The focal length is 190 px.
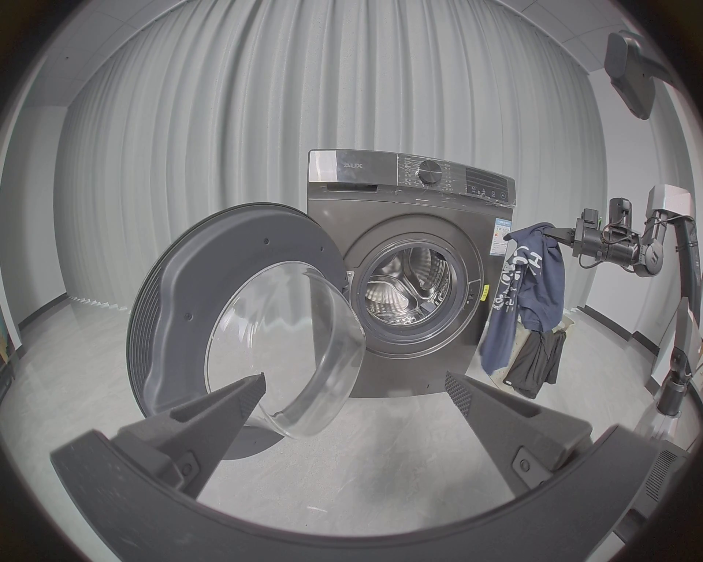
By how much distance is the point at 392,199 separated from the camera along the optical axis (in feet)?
1.409

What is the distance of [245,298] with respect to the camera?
0.708ft

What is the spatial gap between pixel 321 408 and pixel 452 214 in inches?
21.47

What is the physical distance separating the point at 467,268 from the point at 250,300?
21.62 inches

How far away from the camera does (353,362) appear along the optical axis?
14.76 inches

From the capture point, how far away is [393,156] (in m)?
0.399

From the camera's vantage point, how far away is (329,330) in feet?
1.318

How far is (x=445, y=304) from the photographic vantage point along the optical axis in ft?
1.915

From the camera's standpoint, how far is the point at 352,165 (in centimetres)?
40.2

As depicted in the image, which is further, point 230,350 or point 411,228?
point 411,228

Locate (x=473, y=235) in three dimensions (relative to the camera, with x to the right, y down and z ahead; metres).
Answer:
(0.337, -0.123, 0.460)

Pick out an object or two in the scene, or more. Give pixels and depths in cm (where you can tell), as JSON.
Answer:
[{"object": "pale pleated curtain", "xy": [219, 132], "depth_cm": 70.3}, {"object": "clear glass bowl", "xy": [333, 359]}]

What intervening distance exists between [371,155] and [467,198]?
26.7cm

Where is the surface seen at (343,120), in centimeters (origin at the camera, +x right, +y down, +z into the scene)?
(-4.0, -80.0, 77.3)

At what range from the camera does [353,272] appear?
507mm

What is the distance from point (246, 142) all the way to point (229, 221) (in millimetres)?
943

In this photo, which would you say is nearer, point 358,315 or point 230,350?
point 230,350

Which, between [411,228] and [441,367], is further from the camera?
[441,367]
